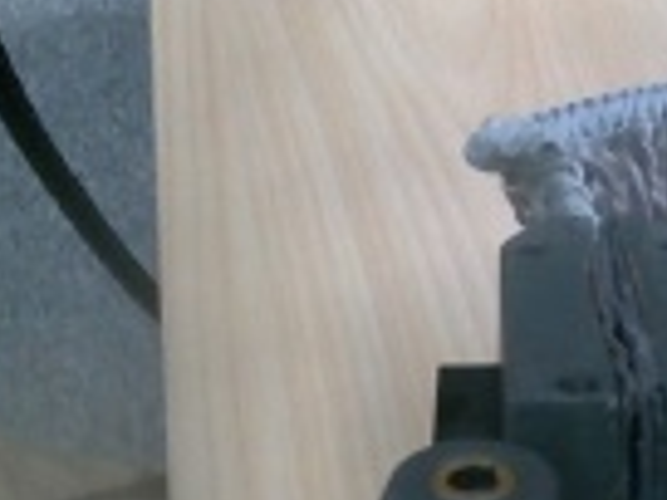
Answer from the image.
The estimated distance from the surface at column 296, row 120 to the surface at column 399, row 370 is three inches.
Of the two, the surface at column 458, row 31 and the surface at column 399, row 370, the one nearest the camera is the surface at column 399, row 370.
The surface at column 355, row 409 has a depth from the camera of seven inches.
Of the surface at column 31, row 198 and the surface at column 581, row 46, the camera is closer to the surface at column 581, row 46.
Measured from the camera, the closer of the surface at column 85, row 360 and the surface at column 296, row 120 is the surface at column 296, row 120.
A string stretched from the surface at column 458, row 31 to the surface at column 85, row 360 would measure thirty-four inches.
